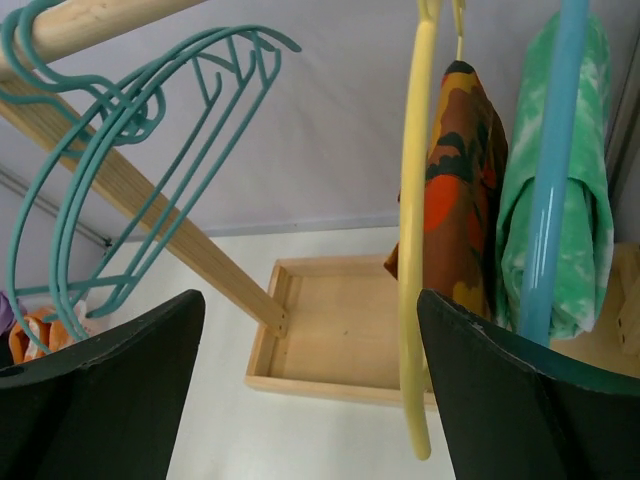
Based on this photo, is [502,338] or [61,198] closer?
[502,338]

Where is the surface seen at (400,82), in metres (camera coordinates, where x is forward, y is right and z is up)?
(0.516, 0.107, 0.213)

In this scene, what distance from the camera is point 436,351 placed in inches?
5.12

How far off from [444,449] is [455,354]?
502mm

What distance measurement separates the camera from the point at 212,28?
1.546ft

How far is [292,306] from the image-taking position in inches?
29.12

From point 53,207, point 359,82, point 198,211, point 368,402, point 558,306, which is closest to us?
point 558,306

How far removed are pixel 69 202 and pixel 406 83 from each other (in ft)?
1.365

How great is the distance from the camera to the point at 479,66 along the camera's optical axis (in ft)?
1.559

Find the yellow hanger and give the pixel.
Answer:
(412, 250)

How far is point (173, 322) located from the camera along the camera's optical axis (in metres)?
0.117

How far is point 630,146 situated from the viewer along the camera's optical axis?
1.652 ft

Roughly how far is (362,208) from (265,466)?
0.482m

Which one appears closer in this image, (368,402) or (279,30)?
(279,30)

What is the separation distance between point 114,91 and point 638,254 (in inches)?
24.73

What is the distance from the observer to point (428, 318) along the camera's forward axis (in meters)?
0.140

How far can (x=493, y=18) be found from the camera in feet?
1.394

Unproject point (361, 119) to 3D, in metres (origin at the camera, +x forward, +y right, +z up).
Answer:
(0.583, 0.062, 0.184)
